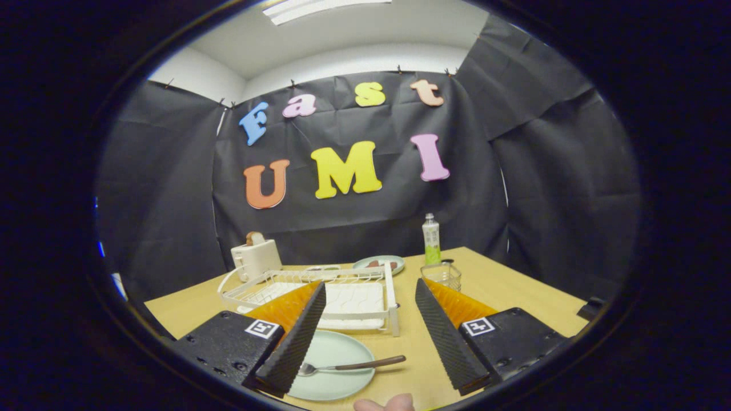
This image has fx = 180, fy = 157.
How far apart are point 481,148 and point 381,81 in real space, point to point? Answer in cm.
86.6 cm
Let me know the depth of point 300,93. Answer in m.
0.964 m
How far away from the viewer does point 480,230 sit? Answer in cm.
91.4 cm
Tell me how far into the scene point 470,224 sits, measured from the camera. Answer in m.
0.928 m
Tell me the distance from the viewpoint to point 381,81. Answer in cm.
100.6 cm
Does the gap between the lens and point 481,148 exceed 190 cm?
no
